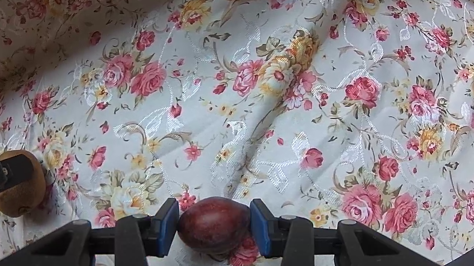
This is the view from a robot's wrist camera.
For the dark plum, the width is 34 millimetres.
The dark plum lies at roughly 122 millimetres from the camera.
